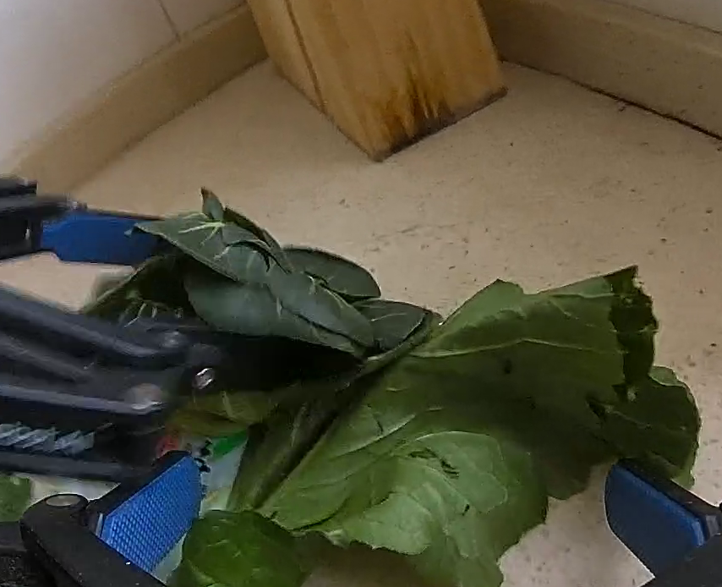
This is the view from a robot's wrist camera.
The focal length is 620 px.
**Question:** Determine whether the pale leaf at pixel (460,432) or point (69,184) is closer to the camera. Format: JSON
**Answer:** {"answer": "pale leaf at pixel (460,432)"}

**Question:** How much distance separates the camera from point (21,157), in m? Format: JSON
**Answer:** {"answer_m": 0.37}

**Question:** Give me the depth of point (99,350). I need it in m. Format: JSON
**Answer:** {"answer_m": 0.11}

